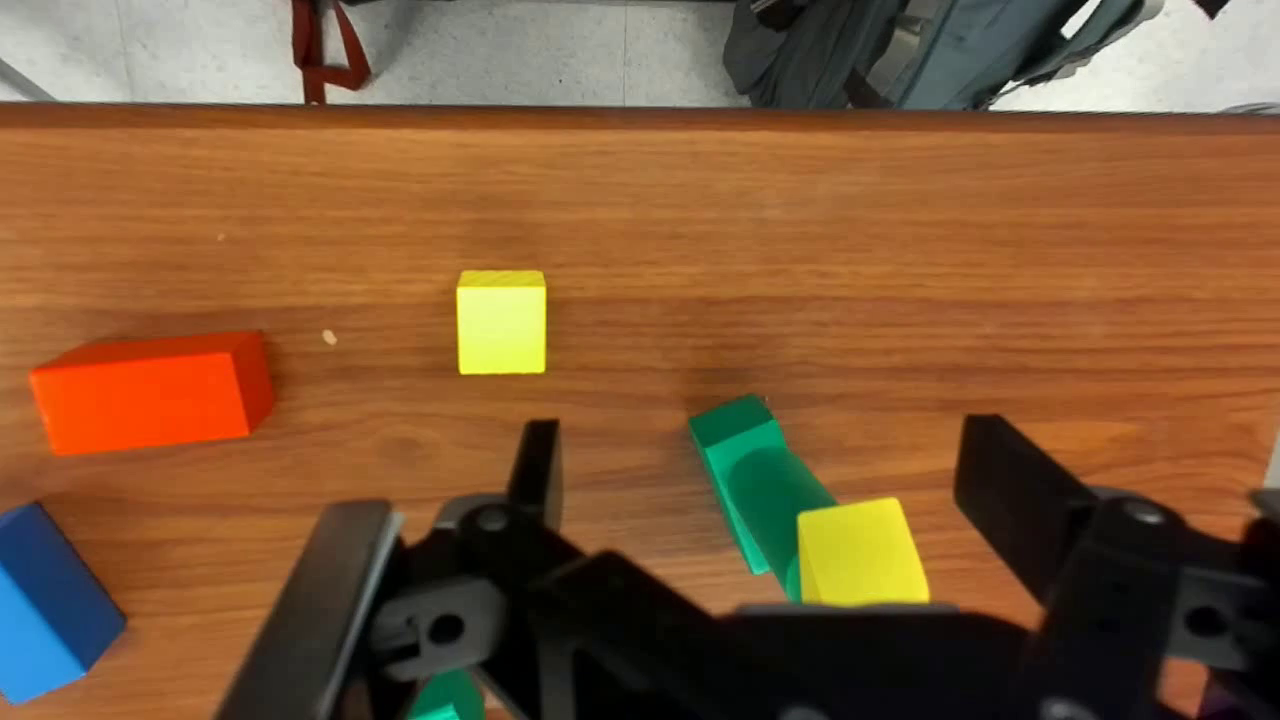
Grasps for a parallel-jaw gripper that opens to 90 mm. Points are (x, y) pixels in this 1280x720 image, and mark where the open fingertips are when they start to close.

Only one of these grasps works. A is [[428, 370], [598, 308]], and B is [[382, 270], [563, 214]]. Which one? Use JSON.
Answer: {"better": "A", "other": "slips"}

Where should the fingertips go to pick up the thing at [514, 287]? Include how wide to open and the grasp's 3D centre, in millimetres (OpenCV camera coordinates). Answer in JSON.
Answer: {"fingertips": [[435, 314], [574, 312]], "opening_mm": 50, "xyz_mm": [-49, -18, 266]}

